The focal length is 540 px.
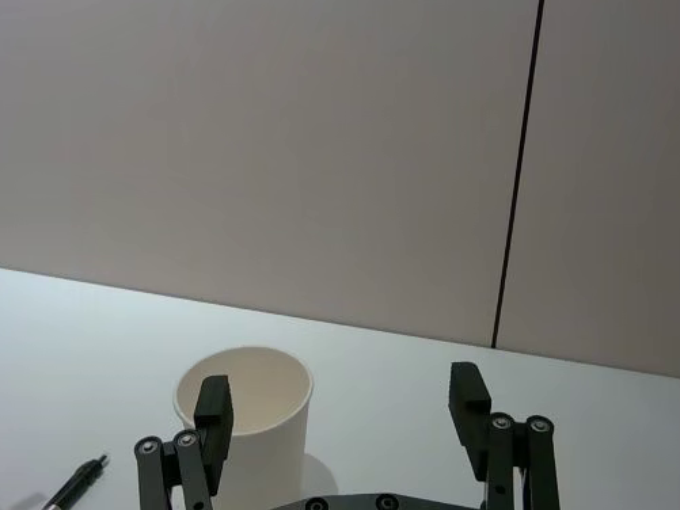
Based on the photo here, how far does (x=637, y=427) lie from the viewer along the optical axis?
1.525 feet

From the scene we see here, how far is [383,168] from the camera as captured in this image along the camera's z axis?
506 mm

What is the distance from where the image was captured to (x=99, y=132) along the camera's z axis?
569 mm

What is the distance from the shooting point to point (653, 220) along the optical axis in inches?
18.09

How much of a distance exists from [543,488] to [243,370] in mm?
269

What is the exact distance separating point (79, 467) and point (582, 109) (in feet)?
1.589

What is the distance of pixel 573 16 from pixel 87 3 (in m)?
0.446

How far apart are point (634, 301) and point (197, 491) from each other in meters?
0.478

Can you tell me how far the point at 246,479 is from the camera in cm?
31.8

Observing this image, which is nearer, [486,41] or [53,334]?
[486,41]

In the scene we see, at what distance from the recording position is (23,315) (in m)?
0.585

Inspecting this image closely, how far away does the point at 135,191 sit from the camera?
0.591 m

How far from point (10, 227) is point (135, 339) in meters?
0.265

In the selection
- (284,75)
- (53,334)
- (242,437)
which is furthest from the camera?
(53,334)

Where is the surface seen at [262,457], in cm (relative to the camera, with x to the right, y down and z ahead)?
(-4.4, 11.6, 31.1)

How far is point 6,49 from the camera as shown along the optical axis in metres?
0.551

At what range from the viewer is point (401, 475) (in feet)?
1.380

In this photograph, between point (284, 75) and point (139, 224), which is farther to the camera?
point (139, 224)

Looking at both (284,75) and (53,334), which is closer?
(284,75)

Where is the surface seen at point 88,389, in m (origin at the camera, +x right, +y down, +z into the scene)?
(-0.230, 0.123, 0.487)

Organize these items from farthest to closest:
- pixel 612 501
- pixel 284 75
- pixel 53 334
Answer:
1. pixel 53 334
2. pixel 284 75
3. pixel 612 501

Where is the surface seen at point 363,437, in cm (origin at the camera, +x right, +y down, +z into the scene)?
(1.9, 15.2, 45.4)

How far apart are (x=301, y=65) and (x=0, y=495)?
42.3cm
